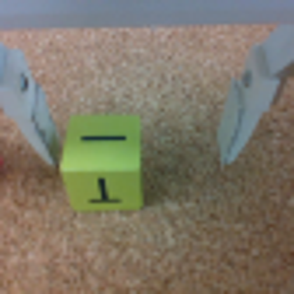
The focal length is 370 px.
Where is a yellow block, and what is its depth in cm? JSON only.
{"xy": [103, 162], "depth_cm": 15.3}
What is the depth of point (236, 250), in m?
0.165
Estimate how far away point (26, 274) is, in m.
0.159
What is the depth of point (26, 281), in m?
0.157
